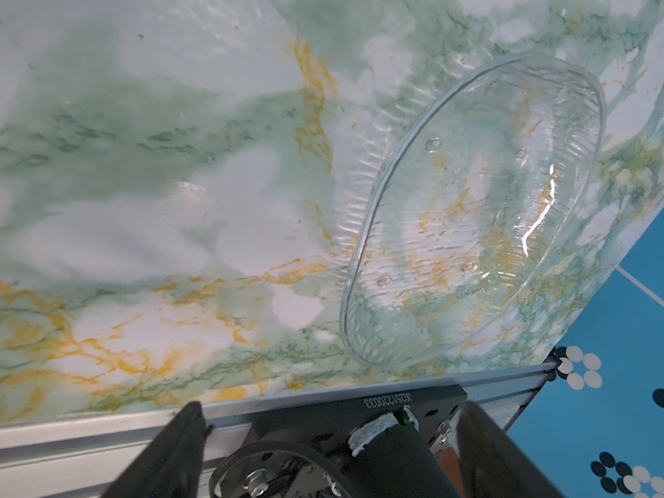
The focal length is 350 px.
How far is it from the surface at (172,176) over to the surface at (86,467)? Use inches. Looks like 4.7 inches.
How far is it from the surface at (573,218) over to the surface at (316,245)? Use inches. Looks like 8.2 inches.
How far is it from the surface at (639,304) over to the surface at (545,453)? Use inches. Looks like 7.9 inches.
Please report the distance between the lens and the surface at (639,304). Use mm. It's about 398 millimetres away.
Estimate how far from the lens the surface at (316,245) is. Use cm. It's 14.0 centimetres away.
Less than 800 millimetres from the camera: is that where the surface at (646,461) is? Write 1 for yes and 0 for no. 1
